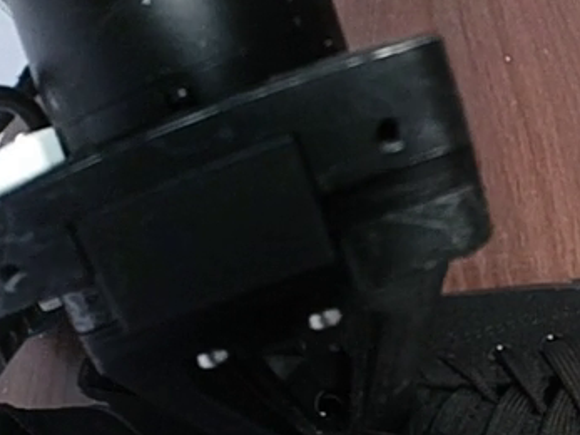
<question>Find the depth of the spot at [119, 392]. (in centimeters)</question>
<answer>roughly 19.0 centimeters</answer>
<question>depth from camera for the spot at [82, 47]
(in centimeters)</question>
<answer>roughly 7.8 centimeters</answer>
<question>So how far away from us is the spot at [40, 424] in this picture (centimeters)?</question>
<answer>roughly 21.6 centimeters</answer>
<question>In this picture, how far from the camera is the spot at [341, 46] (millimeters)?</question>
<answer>roughly 92 millimeters</answer>
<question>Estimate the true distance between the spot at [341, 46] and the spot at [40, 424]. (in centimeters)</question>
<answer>roughly 20.6 centimeters</answer>
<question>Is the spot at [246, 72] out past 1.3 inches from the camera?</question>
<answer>yes</answer>
